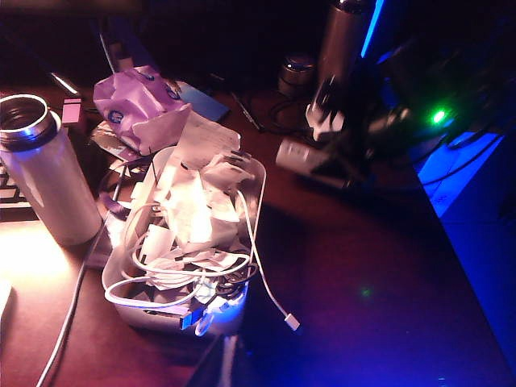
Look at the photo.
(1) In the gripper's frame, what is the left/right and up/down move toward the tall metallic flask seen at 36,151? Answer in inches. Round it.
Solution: left by 9 in, then down by 2 in
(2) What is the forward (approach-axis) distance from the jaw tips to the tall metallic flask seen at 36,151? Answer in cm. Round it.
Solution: approximately 27 cm
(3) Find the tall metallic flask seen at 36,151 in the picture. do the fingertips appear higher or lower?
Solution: lower
